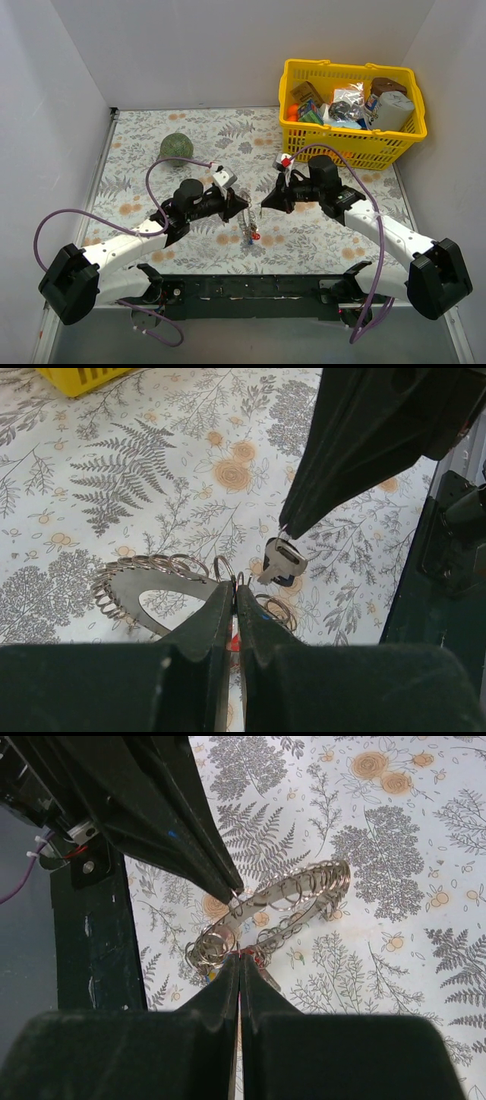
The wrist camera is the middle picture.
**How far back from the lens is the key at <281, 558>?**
17.2 cm

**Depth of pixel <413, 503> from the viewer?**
43.0 cm

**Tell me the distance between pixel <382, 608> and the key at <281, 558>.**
22.8 cm

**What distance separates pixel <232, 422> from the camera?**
40.3 cm

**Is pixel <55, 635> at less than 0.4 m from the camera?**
Yes

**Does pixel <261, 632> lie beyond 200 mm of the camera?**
No

